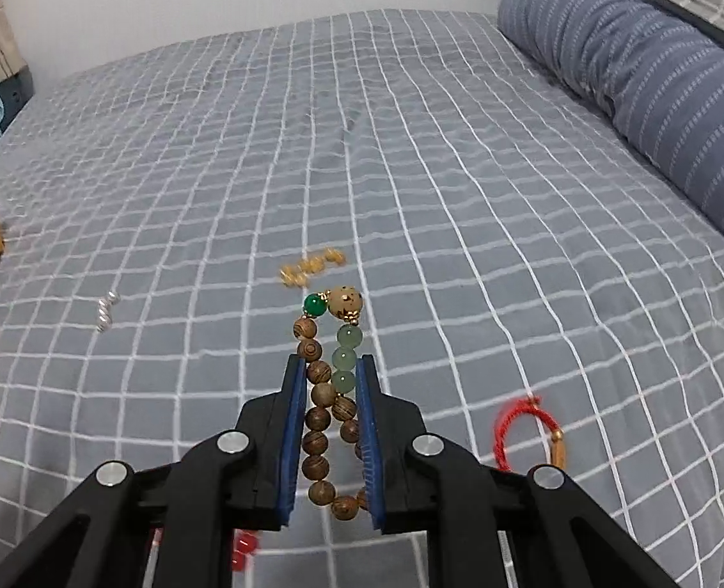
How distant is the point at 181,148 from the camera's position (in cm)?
55.4

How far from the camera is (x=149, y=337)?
11.71 inches

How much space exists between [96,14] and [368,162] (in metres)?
1.07

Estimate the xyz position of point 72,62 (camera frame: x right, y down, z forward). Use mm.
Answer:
(-920, -735, 840)

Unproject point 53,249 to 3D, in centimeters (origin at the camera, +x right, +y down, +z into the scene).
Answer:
(-39.7, -5.2, 39.2)

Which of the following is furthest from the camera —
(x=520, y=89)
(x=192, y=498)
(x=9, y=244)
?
(x=520, y=89)

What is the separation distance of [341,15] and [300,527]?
1115mm

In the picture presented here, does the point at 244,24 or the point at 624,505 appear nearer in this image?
the point at 624,505

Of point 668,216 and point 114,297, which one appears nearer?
point 114,297

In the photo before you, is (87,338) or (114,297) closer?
(87,338)

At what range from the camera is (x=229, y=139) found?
21.85 inches

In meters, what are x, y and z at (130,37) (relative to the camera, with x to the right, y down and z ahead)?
(-0.684, -0.762, 0.838)

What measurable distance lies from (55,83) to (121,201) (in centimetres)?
97.8

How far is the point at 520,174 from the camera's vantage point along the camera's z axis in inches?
17.68

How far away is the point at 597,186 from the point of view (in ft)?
1.39

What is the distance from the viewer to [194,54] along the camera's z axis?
32.24 inches

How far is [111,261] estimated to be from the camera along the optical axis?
0.37m

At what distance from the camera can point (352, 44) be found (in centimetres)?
78.3

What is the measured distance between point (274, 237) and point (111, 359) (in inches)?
7.73

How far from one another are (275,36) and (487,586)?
3.609 ft

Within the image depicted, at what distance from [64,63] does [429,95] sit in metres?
1.16

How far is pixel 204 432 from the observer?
0.24 metres

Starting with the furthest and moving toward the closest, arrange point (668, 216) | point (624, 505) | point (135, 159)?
point (135, 159), point (668, 216), point (624, 505)
